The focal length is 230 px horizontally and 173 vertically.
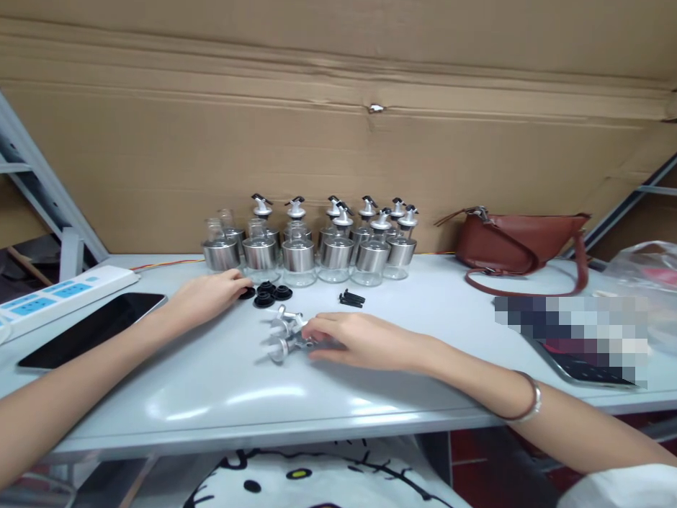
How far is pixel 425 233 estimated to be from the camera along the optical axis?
0.547 m

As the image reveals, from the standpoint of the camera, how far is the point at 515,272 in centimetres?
49.4

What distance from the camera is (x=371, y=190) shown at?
46.2 centimetres

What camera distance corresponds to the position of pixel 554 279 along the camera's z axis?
20.24 inches

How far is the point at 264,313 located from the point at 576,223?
0.626 metres

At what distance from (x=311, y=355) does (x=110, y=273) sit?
39.2cm

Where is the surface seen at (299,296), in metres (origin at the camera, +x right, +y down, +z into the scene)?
(-0.067, 0.095, 0.382)

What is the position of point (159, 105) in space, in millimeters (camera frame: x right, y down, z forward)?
(-282, -309, 344)

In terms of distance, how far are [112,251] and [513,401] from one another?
2.328ft

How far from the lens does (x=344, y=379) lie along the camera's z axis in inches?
9.85

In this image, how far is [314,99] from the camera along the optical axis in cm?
35.1

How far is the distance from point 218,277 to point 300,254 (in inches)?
5.24

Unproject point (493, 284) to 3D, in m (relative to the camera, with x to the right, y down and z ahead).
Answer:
(0.310, 0.080, 0.473)

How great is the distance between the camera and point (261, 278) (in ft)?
1.409

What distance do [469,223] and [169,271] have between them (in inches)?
23.98

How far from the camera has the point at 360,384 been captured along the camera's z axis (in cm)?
24.5

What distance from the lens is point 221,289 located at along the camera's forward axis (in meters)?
0.284

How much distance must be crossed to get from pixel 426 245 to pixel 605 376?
37.5 centimetres
